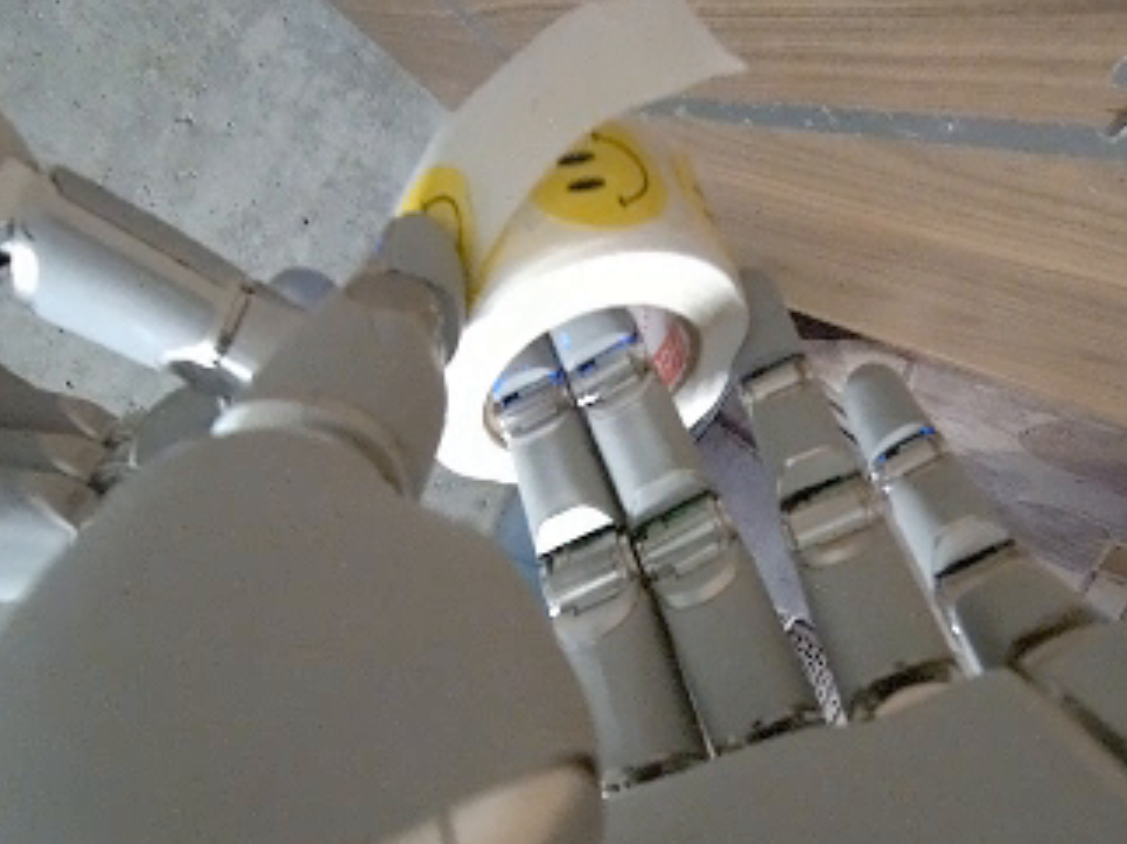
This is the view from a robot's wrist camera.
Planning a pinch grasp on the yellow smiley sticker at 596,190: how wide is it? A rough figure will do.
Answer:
2 centimeters
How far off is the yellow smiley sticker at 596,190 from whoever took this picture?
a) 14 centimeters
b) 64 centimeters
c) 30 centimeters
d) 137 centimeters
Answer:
a) 14 centimeters
